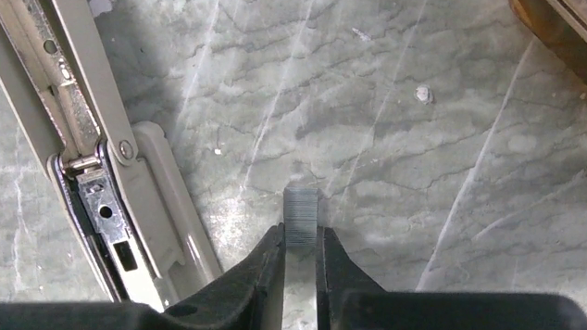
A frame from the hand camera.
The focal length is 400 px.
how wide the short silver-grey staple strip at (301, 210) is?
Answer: 1.3 cm.
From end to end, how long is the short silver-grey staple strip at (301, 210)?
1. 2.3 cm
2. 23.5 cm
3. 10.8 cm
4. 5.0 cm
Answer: 1
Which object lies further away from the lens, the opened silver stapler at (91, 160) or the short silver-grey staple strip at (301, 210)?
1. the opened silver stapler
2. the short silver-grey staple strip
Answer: 2
